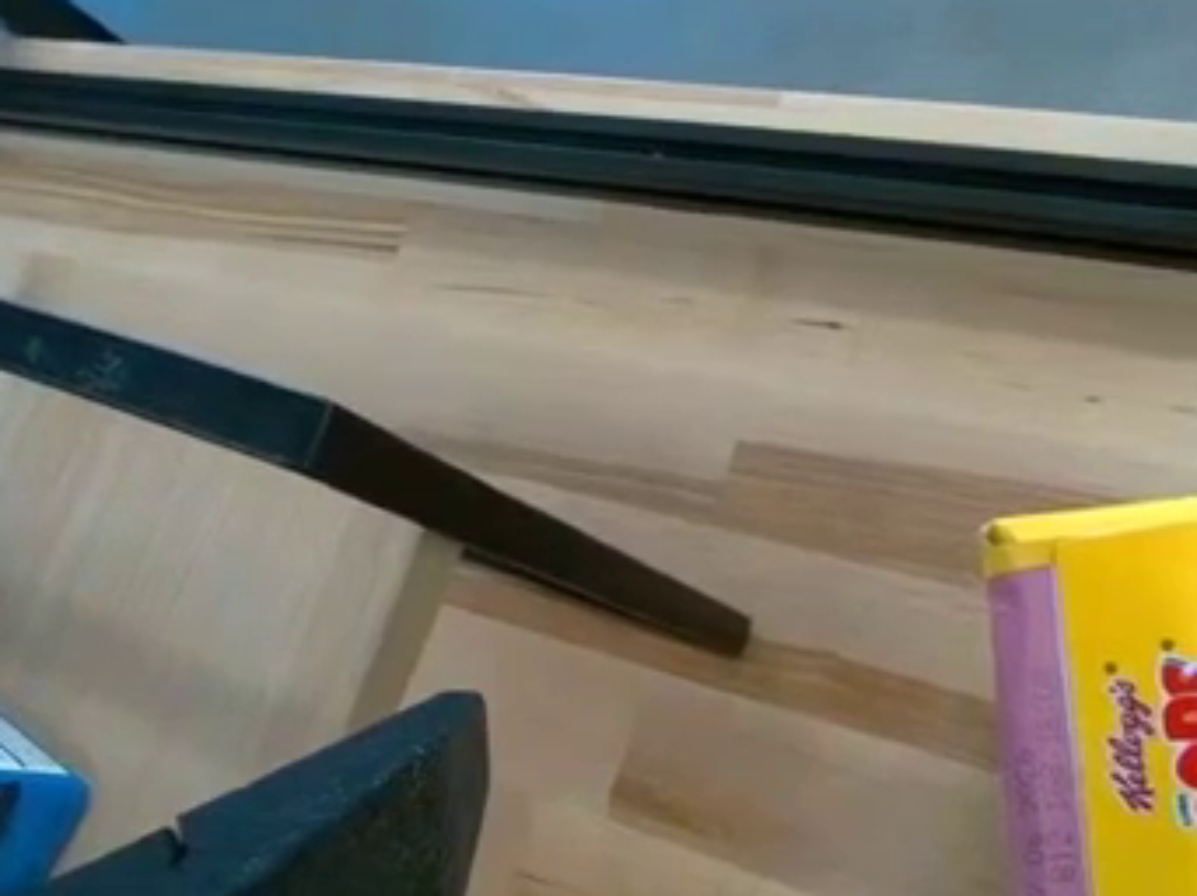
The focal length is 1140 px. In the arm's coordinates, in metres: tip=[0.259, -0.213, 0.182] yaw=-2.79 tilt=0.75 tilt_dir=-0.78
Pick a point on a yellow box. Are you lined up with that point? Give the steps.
Yellow box: at (1139, 750)
Where the gripper would land, going straight down: (985, 778)
Error right in the picture ≈ 0.023 m
Error up in the picture ≈ 0.002 m
Picture right, in the arm's axes = (cos(yaw), sin(yaw)) = (cos(-2.79), sin(-2.79)) = (-0.939, -0.344)
Picture up, in the arm's axes = (-sin(yaw), cos(yaw)) = (0.344, -0.939)
Move = error right × picture right + error up × picture up = 0.023 × (-0.939, -0.344) + 0.002 × (0.344, -0.939) = (-0.021, -0.010) m
Target = tip + move = (0.259, -0.213) + (-0.021, -0.010) = (0.238, -0.223) m
Length of the move = √((-0.021)² + (-0.010)²) = 0.023 m
Lined up (within 0.02 m)? 0.023 ≥ 0.02, so no
